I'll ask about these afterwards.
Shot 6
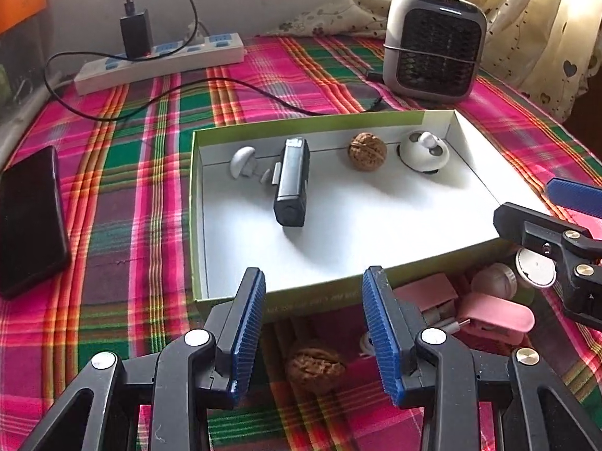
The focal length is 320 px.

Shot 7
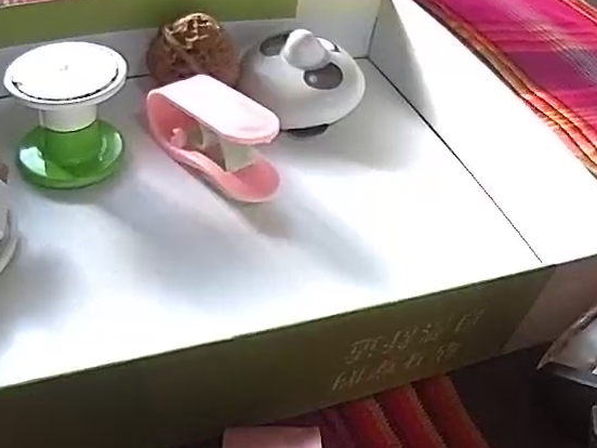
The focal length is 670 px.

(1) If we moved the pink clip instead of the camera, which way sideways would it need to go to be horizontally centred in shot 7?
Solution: right
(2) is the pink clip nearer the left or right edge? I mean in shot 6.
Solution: right
